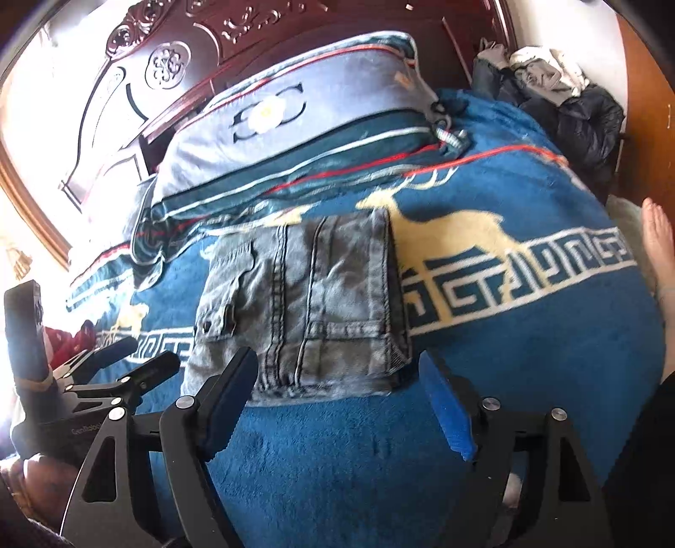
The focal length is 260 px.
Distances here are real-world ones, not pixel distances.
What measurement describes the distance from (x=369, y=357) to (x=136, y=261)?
1.815 ft

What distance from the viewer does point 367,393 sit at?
0.188 metres

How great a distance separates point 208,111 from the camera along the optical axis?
48.7cm

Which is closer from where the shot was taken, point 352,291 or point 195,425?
point 195,425

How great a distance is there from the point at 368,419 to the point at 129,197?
0.772 metres

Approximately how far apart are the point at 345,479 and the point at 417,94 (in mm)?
562

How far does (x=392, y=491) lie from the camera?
13.7cm

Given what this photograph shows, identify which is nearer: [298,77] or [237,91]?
[298,77]

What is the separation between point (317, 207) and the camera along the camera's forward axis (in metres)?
0.373

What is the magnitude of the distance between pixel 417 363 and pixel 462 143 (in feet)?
1.072

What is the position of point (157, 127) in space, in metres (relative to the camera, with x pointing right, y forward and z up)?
(-0.618, 0.621, 0.535)

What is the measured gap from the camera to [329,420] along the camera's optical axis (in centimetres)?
18.9

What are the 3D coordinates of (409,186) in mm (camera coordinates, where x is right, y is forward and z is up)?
(99, 324, 127)

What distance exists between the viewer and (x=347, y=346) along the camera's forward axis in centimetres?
18.8

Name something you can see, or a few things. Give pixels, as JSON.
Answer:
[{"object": "carved wooden headboard", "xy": [177, 63]}]

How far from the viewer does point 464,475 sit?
12.6 centimetres

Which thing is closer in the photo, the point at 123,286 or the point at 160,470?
the point at 160,470

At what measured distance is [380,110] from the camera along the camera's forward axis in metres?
0.339
